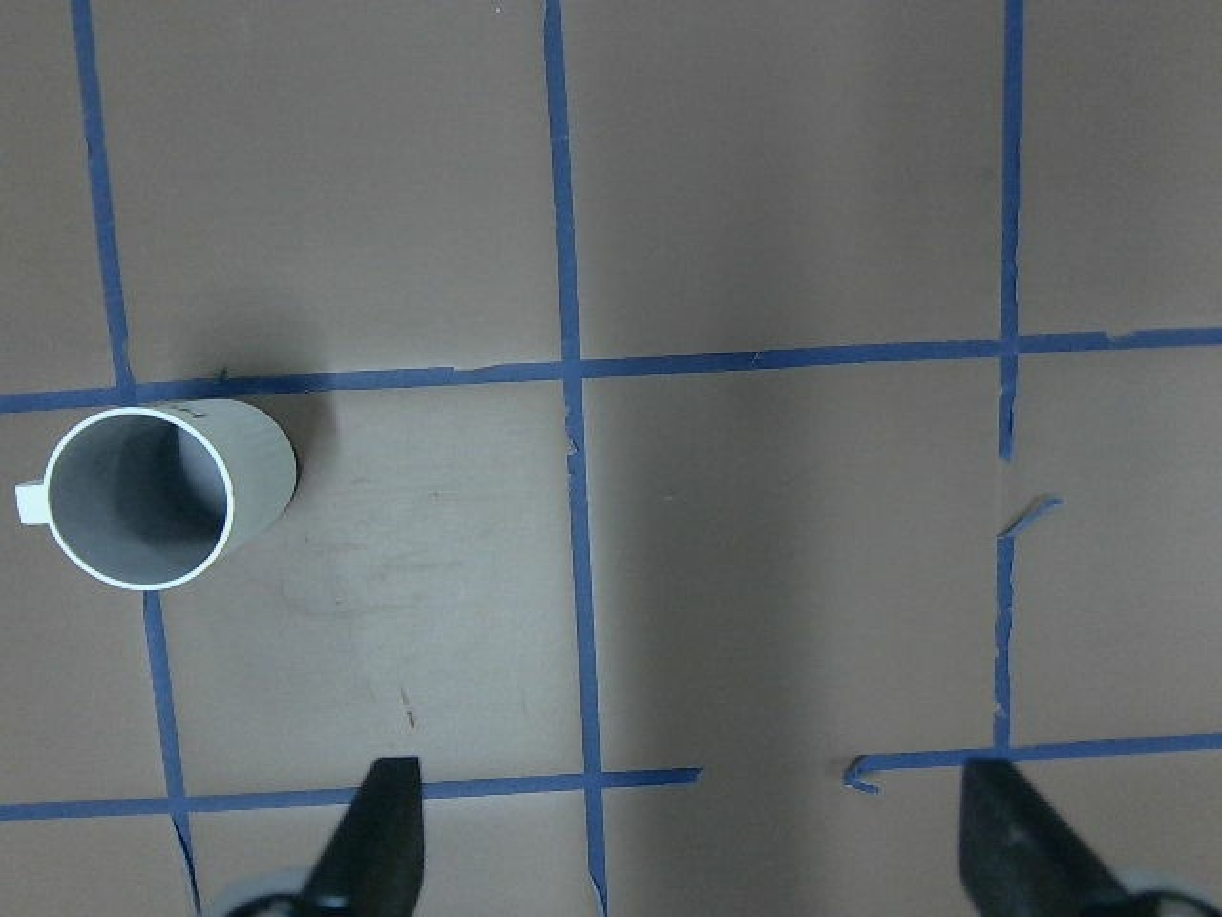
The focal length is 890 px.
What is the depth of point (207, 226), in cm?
46.4
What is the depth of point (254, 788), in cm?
50.9
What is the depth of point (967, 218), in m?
0.472
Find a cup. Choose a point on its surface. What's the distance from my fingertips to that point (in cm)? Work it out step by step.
Where the fingertips would meet: pixel (684, 779), depth ≈ 16.0 cm
Cup: pixel (149, 491), depth ≈ 46.7 cm
Ahead = object depth − fingertip depth = 46.7 − 16.0 = 30.7 cm
Right of the fingertips ≈ -25.8 cm
Down from the fingertips ≈ -4.2 cm
Total distance = √(ahead² + right² + down²) = √(30.7² + (-25.8)² + (-4.2)²) = 40.3 cm
